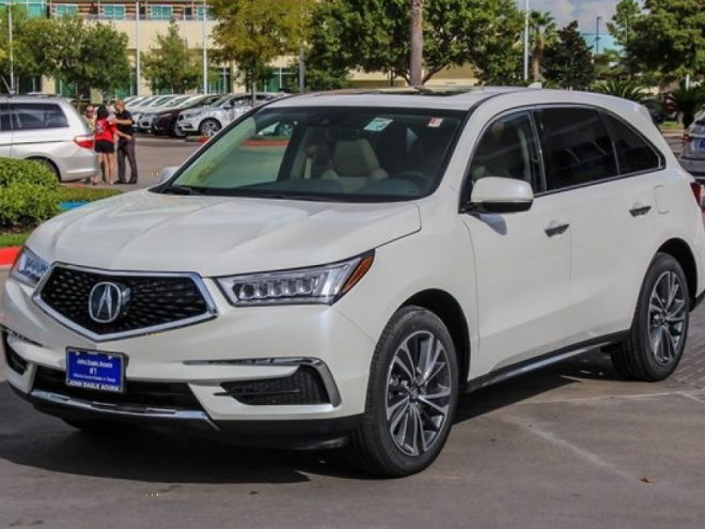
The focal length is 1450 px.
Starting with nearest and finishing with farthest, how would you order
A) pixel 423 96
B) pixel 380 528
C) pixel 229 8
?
pixel 380 528 < pixel 423 96 < pixel 229 8

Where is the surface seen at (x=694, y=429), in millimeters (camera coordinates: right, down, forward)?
(1850, 889, 7837)

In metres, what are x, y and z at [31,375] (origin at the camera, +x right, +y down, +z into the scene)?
(-1.47, 0.51, 6.67)

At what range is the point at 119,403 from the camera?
251 inches

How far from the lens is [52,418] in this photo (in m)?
7.94

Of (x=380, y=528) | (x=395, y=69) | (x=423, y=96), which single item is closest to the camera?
(x=380, y=528)

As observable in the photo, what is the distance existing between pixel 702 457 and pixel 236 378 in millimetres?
2517

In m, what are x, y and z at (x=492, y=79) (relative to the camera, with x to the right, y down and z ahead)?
(6.92, -9.11, 71.69)

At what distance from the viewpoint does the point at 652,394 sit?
343 inches

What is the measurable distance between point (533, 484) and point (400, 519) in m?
0.87

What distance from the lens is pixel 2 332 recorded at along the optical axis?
6.96 meters

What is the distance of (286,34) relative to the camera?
51.6 m

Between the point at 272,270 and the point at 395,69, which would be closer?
the point at 272,270

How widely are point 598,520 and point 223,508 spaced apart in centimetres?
159

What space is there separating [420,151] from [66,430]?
2369 mm

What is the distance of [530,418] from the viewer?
8.06m

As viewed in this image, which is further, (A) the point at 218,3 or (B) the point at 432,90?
(A) the point at 218,3

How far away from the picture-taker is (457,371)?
7.03 m

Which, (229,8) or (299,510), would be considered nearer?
(299,510)

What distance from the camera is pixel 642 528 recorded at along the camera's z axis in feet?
19.6

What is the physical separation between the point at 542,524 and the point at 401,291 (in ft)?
4.00

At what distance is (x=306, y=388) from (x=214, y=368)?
15.8 inches

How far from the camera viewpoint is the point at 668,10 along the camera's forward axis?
244 feet
